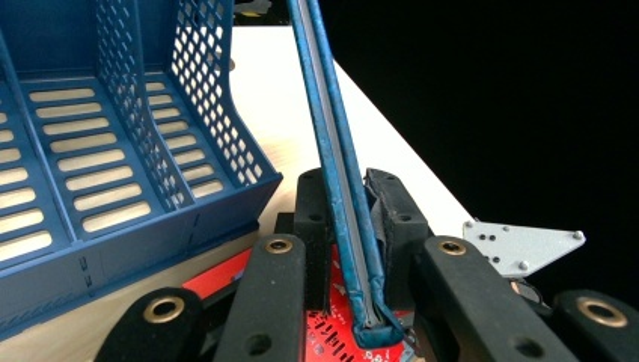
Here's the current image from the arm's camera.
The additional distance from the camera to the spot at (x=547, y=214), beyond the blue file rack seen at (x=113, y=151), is 718 mm.
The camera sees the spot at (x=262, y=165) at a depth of 326 mm.
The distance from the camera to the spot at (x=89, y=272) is 239 mm.
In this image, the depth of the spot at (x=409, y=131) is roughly 1367 mm.
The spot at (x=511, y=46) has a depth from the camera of 1001 mm.
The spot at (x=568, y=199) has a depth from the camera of 1014 mm.
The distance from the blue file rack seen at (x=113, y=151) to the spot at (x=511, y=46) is 1112 mm.
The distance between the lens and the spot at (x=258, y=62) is 554 mm.
